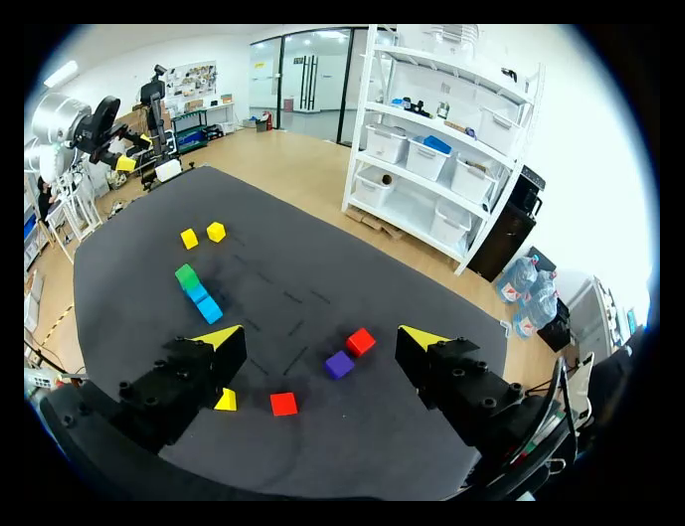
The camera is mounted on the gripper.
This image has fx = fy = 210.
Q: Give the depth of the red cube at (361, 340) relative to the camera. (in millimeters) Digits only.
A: 287
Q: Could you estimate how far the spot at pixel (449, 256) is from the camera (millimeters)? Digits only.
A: 1398
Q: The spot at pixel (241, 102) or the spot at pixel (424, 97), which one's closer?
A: spot at pixel (424, 97)
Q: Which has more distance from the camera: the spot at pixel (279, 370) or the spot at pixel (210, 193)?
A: spot at pixel (210, 193)
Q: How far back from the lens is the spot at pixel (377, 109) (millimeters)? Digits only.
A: 1152
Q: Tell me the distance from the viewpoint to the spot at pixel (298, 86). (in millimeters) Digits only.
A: 2710
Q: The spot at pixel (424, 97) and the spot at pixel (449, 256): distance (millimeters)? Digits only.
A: 1293
